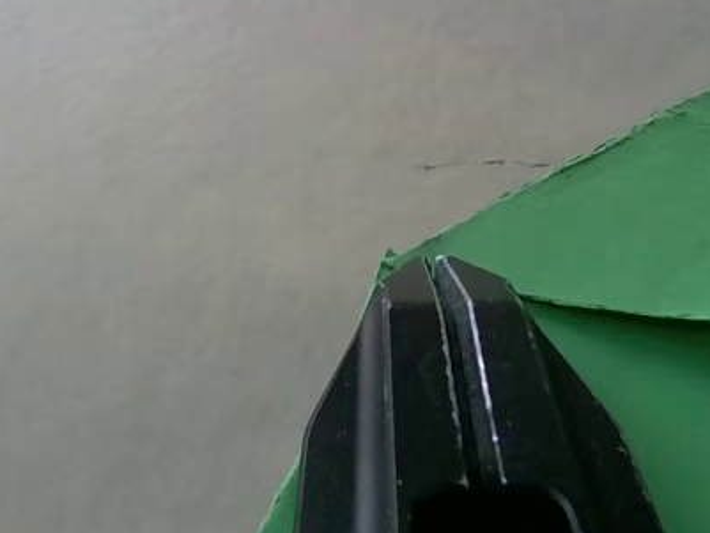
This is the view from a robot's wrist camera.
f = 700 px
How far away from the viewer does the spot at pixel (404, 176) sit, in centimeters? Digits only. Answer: 11.5
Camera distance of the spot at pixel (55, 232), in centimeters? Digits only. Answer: 12.6
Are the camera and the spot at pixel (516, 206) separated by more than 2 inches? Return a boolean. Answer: true
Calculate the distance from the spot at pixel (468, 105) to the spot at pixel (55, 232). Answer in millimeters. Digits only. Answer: 77
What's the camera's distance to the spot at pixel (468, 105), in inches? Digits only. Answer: 4.7
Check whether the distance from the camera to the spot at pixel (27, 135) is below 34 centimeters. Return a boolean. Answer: true
